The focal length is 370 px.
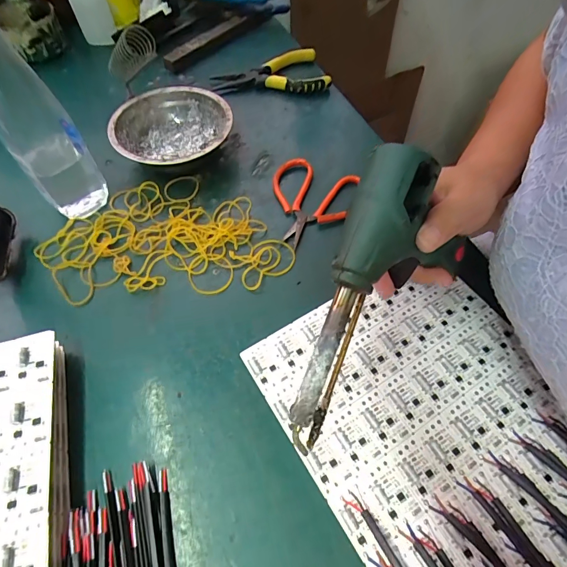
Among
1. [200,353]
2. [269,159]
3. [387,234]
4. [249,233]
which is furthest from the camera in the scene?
[269,159]

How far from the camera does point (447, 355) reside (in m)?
0.29

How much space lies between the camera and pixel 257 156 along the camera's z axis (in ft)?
1.35

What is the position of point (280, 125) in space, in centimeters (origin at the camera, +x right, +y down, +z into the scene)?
(-0.4, -18.8, 43.4)

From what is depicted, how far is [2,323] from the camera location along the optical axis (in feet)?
1.01

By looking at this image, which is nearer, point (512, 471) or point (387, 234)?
point (387, 234)

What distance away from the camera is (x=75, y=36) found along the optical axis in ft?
1.63

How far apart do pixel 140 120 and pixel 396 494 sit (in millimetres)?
427

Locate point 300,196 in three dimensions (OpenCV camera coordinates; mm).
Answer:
(17, -90, 378)

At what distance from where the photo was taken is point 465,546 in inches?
8.88

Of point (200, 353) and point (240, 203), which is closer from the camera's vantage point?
point (200, 353)

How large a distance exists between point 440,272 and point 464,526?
0.16 meters

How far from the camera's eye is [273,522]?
0.23 metres

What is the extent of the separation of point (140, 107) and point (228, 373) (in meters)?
0.31

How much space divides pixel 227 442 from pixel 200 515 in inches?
1.81

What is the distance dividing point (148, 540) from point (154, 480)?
34 millimetres

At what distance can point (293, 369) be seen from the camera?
11.34 inches

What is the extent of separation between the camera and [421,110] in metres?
0.97

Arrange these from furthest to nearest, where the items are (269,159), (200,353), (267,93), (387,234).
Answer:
(267,93) > (269,159) > (200,353) > (387,234)

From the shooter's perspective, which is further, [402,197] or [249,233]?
[249,233]

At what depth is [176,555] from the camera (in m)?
0.23

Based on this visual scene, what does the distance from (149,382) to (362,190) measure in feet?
0.69

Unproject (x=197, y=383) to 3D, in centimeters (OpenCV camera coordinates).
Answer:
(-6.7, 7.8, 28.5)
